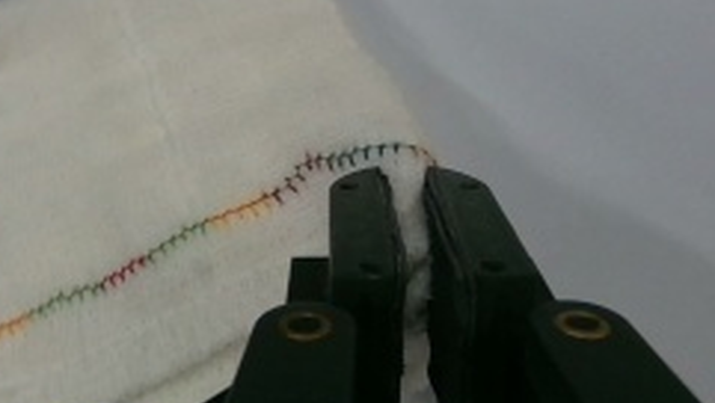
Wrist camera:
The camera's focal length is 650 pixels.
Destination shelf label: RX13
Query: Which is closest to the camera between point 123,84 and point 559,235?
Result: Point 559,235
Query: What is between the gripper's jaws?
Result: Part of the pale cloth
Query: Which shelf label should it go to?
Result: Shelf label RX13
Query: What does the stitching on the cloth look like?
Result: It is a wavy line of multicolored stitches with short side strokes.
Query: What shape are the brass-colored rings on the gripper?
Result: Round
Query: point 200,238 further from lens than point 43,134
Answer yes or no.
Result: No
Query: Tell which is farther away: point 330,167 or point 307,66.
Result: Point 307,66
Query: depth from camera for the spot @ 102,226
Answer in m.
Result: 0.136m
